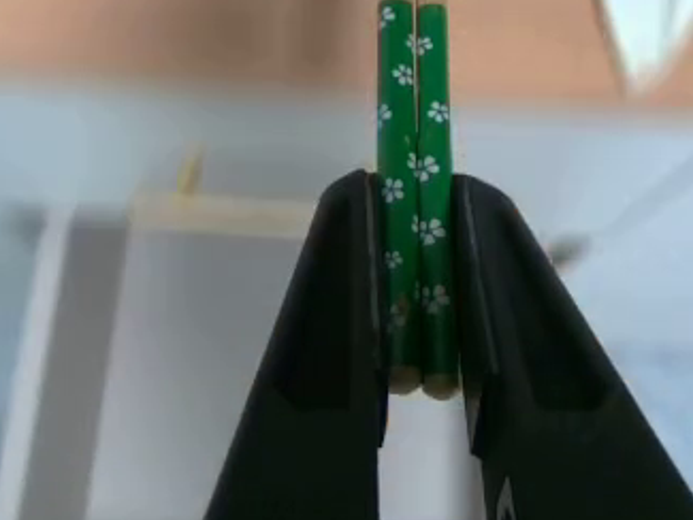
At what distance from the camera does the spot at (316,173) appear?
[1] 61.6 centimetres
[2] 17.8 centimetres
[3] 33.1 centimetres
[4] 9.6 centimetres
3
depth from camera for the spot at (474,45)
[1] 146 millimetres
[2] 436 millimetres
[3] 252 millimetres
3
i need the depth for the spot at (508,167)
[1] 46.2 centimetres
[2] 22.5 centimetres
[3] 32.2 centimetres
3
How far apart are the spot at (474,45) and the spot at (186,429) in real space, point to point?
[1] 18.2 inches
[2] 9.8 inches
1
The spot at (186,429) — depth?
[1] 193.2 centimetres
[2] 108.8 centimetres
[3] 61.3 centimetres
3
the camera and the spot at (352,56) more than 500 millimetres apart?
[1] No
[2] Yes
1
